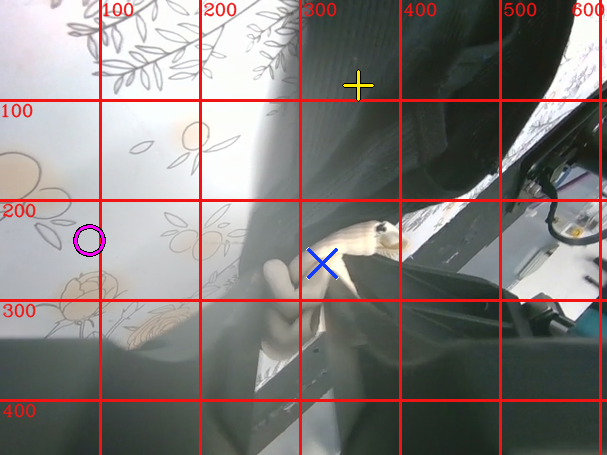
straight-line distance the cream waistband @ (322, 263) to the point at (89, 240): 0.076 m
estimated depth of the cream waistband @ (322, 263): 0.136 m
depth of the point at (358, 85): 0.114 m
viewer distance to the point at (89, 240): 0.099 m
